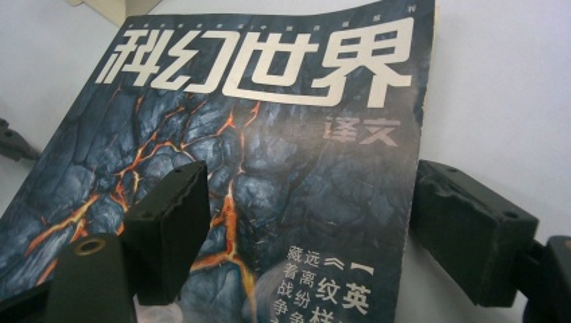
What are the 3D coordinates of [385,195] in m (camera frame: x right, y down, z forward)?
(0.031, 0.011, 0.091)

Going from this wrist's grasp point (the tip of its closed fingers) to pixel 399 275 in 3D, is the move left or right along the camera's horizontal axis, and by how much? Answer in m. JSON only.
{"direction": "right", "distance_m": 0.025}

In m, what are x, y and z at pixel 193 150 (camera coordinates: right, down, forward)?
(-0.042, -0.005, 0.133)

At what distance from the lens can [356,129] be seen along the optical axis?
0.115m

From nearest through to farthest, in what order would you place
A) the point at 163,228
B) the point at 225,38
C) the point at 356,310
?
the point at 163,228 < the point at 356,310 < the point at 225,38

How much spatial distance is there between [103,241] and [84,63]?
178 millimetres

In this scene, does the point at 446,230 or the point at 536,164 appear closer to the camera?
the point at 446,230

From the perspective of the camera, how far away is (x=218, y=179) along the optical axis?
12.3cm

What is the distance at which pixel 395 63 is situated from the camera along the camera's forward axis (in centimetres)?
12.3

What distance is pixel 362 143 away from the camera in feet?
0.367

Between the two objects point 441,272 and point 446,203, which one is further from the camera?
point 441,272

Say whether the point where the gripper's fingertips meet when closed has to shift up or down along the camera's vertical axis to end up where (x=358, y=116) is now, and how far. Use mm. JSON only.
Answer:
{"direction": "up", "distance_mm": 24}

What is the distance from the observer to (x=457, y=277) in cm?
7.1

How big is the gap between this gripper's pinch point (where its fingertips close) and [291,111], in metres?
0.033

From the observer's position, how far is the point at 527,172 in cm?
10.2

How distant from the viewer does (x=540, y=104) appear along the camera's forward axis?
0.110 metres

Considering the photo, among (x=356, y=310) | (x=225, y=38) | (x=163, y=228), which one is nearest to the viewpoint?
(x=163, y=228)

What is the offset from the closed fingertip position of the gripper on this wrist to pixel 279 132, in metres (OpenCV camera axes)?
(-0.011, -0.019, 0.013)

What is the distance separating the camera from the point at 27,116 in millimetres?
183

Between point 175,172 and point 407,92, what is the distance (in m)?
0.091

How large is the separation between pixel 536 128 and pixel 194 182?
12.2 centimetres

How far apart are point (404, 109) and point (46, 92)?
0.216 m

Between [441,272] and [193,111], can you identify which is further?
[193,111]

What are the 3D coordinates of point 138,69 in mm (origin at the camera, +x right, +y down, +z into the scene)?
(-85, -53, 168)

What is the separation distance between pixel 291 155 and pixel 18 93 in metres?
0.204

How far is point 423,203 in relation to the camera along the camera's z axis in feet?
0.273

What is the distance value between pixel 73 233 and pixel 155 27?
12.8cm
